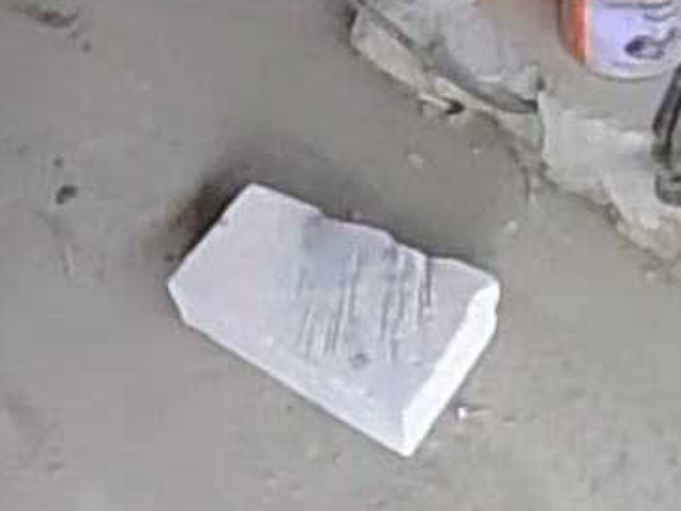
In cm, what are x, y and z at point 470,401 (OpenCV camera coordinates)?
(9.2, 10.2, 104.5)

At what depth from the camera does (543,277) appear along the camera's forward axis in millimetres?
1086

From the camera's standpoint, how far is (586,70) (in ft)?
3.347

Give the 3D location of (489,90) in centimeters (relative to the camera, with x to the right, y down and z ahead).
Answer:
(11.0, -12.1, 107.9)

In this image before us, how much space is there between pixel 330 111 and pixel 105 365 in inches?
10.49

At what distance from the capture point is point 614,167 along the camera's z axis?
103.8 cm

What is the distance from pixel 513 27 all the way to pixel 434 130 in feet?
0.421

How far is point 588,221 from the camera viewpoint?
110.5cm

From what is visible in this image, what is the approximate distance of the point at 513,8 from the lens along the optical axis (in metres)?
1.058

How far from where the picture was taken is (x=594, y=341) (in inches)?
41.75

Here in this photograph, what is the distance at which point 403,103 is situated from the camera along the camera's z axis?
1168 mm

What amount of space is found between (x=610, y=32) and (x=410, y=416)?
0.956ft

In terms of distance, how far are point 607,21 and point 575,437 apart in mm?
287

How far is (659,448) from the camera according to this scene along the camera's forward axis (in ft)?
3.333

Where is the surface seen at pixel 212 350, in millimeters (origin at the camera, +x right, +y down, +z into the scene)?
(-91, 68, 1079)

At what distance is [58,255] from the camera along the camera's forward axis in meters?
1.143
